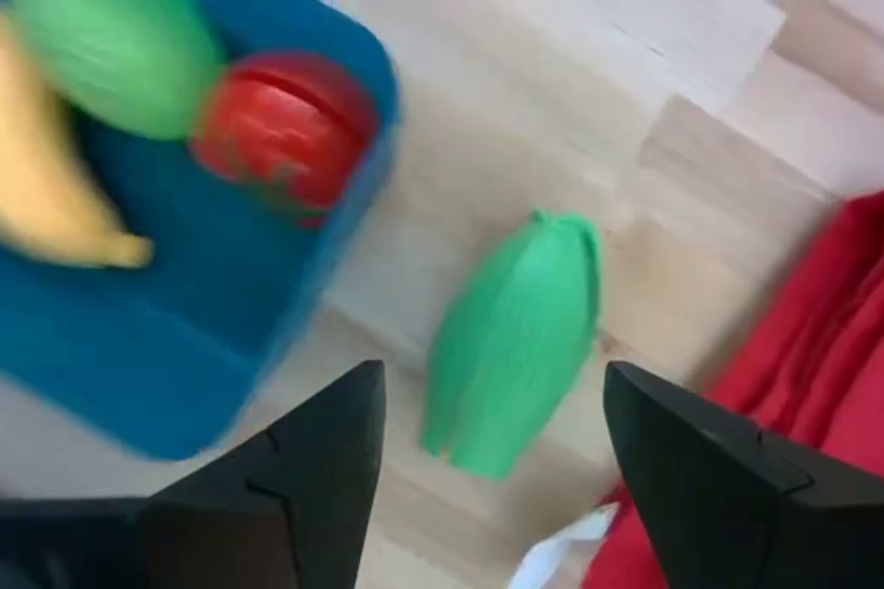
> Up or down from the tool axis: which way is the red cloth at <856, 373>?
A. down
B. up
A
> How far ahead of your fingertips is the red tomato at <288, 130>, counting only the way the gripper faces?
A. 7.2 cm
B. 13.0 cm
A
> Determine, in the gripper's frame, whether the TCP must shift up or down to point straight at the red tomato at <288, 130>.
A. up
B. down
A
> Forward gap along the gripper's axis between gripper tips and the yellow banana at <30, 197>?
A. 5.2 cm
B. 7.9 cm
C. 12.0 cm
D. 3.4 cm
B
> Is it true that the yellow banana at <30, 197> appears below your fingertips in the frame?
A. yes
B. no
B
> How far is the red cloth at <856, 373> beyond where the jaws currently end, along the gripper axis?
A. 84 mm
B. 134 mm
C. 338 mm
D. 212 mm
A
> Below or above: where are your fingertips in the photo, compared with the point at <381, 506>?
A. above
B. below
A
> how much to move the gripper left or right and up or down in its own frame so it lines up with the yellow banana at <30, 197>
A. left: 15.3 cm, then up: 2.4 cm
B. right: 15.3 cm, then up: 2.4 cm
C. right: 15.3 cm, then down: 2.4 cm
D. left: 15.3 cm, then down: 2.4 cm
A
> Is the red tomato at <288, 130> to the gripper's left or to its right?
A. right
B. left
B
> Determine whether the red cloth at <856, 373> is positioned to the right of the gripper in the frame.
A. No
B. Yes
B
